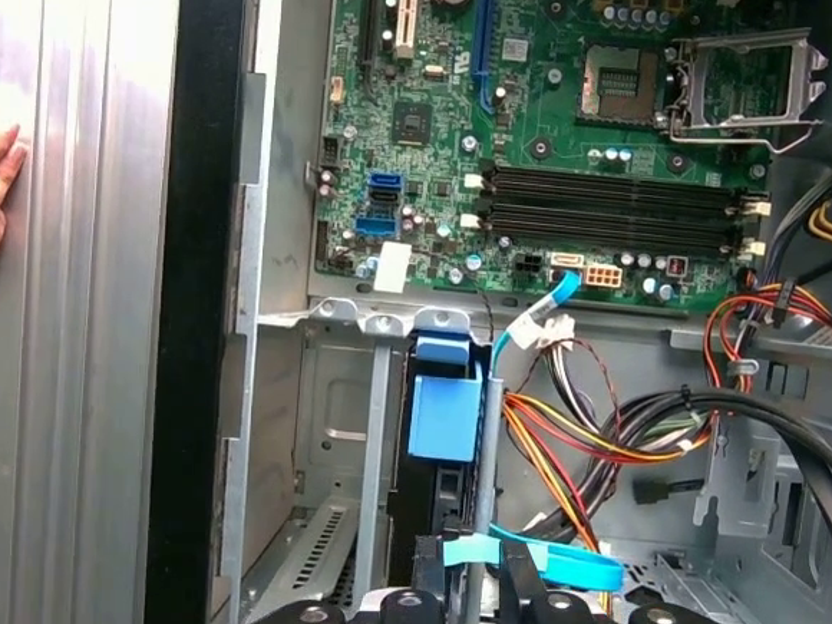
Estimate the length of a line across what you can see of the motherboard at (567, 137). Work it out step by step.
Actual span: about 24.1 cm
Endpoints: (325, 115), (769, 156)
Apparent span = sqrt((769 - 325)^2 + (156 - 115)^2) = 446 px
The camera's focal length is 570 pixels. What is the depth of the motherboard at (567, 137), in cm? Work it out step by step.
Distance from the camera = focal length * actual span / apparent span = 570 * 24.1 / 446 = 30.8 cm
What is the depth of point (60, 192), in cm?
33.6
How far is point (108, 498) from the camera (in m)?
0.352
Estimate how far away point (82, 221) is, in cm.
33.7
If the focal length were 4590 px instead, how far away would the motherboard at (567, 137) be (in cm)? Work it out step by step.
Distance from the camera = focal length * actual span / apparent span = 4590 * 24.1 / 446 = 248.0 cm
